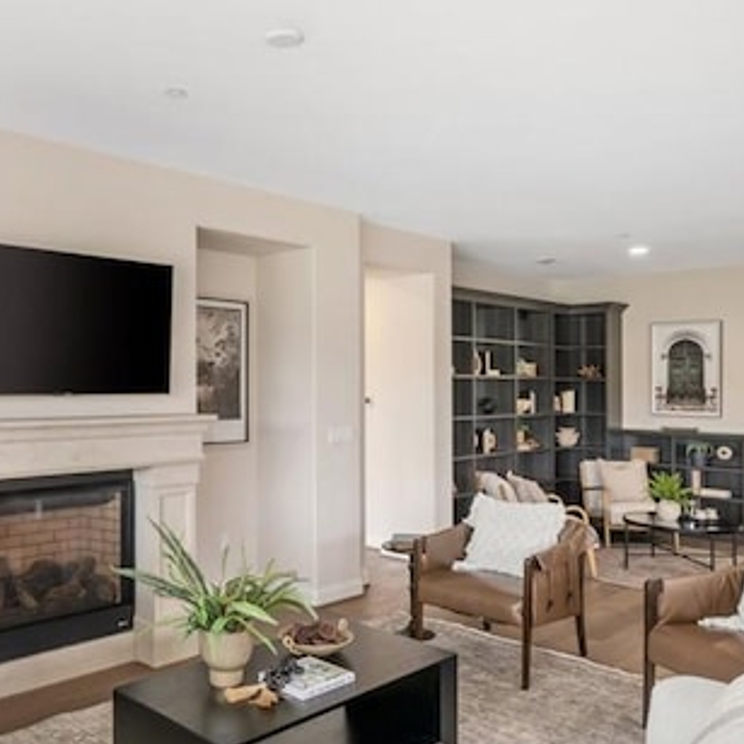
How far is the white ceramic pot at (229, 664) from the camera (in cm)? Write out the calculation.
Edges: (226, 631), (226, 689)
Physical span ~ 18.6 cm
Span in the image = 689 - 631 = 58 px
Focal length ~ 790 px
Depth = focal length * physical span / span in the image = 790 * 18.6 / 58 = 253.3 cm
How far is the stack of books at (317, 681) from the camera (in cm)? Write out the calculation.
Edges: (282, 696), (353, 671)
Physical span ~ 25.0 cm
Span in the image = sqrt((353 - 282)**2 + (696 - 671)**2) = 75 px
Depth = focal length * physical span / span in the image = 790 * 25.0 / 75 = 263.3 cm
